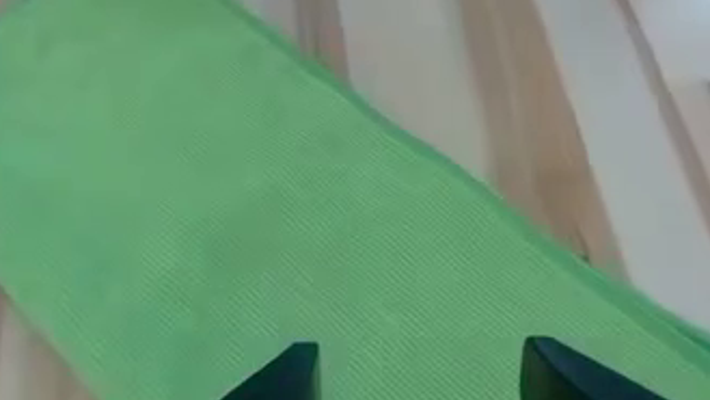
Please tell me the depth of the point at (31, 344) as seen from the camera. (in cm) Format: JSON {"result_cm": 23.5}
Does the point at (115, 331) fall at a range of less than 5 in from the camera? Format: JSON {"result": false}
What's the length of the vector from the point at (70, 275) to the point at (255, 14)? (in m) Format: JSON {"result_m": 0.147}
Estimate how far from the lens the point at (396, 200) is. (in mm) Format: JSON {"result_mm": 268}
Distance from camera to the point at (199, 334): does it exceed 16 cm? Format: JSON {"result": true}
